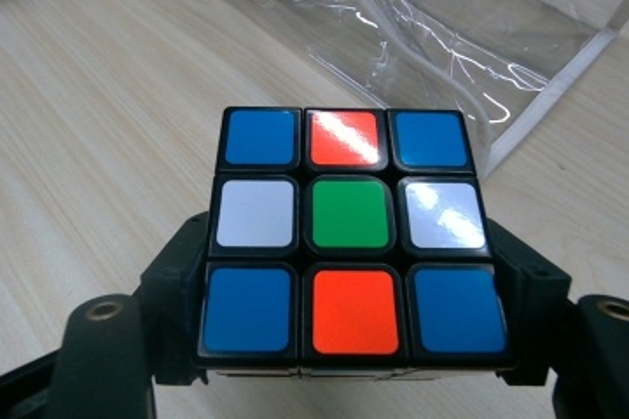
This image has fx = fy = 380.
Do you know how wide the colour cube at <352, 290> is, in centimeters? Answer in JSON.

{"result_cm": 5.7}

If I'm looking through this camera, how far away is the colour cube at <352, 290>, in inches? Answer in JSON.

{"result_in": 2.8}

